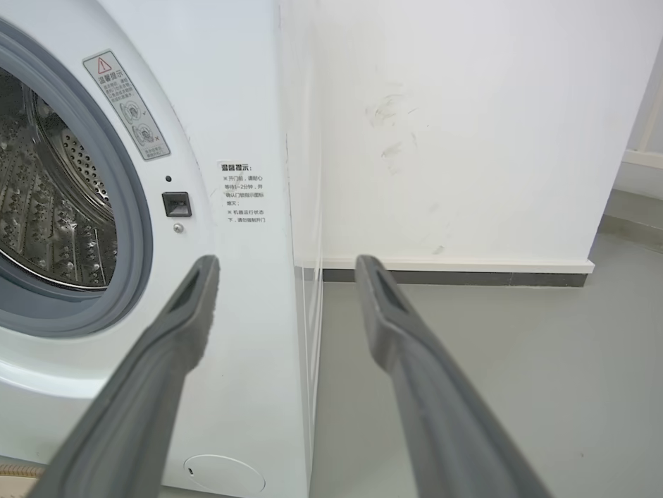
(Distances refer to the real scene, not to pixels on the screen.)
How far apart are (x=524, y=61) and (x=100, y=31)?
785mm

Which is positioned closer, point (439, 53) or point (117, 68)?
point (117, 68)

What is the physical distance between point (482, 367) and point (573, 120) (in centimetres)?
55.2

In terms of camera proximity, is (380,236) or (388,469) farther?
(380,236)

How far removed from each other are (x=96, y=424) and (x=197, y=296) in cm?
3.7

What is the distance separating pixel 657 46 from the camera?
719mm

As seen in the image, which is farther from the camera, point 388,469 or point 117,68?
point 388,469

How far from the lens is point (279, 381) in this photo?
0.357 meters

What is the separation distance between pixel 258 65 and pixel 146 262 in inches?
8.19

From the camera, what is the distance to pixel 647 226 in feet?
3.866

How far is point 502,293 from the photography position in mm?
970

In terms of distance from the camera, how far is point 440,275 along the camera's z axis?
984 millimetres

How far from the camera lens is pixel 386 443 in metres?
0.609

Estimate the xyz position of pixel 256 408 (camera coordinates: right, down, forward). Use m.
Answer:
(-0.083, 0.177, 0.381)

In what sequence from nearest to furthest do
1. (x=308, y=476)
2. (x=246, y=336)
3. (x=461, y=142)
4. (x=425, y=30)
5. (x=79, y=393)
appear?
(x=246, y=336), (x=79, y=393), (x=308, y=476), (x=425, y=30), (x=461, y=142)

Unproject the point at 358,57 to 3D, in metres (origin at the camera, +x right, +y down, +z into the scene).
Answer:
(0.054, -0.402, 0.736)

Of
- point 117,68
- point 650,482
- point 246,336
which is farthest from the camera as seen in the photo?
point 650,482

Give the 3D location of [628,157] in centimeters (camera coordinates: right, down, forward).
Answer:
(100.3, -31.0, 128.3)

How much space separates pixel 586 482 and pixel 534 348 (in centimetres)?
28.5

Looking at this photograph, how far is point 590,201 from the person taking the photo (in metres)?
0.875

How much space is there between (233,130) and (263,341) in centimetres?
19.5

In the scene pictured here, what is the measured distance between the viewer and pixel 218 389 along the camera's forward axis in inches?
14.45

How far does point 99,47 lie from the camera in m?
0.222
